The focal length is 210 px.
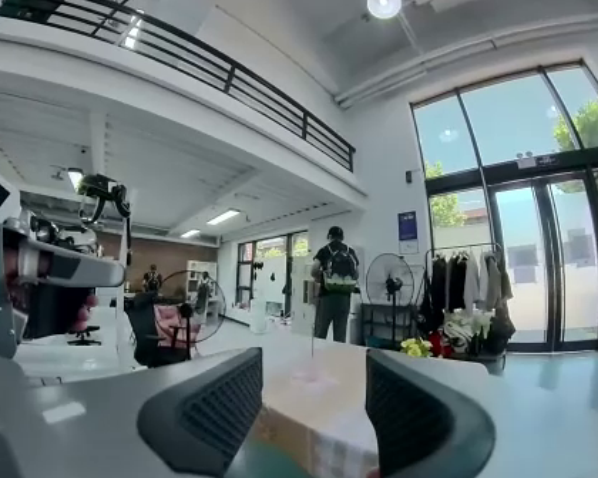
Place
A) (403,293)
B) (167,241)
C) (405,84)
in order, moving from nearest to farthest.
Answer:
(403,293), (405,84), (167,241)

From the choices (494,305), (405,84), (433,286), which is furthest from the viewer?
(405,84)

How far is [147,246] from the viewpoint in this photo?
5.578 metres

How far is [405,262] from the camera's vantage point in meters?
2.897

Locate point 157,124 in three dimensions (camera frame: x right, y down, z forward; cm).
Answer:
(-125.6, -101.0, 159.7)

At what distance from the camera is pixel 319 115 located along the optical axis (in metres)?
3.546

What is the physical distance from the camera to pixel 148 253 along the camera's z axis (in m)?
5.589

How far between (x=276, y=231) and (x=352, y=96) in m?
3.489

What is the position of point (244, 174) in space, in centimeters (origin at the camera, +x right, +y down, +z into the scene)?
(-78.5, -92.2, 296.0)

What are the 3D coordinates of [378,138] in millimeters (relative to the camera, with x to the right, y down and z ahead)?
(1453, -1899, 3643)

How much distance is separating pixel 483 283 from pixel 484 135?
2370mm

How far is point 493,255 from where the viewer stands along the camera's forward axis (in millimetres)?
1979

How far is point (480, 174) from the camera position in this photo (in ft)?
8.214

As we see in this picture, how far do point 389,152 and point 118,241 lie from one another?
6994 millimetres

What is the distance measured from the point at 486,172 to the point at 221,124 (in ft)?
11.662

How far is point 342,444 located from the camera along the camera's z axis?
0.334m

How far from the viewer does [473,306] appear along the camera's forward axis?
200.5cm

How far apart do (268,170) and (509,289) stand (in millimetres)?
3237

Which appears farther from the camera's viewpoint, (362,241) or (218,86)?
(362,241)

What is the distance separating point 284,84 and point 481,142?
3.273 m

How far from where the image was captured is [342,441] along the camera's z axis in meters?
0.338

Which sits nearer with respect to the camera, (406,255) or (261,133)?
(261,133)

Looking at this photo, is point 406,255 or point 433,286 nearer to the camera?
point 433,286
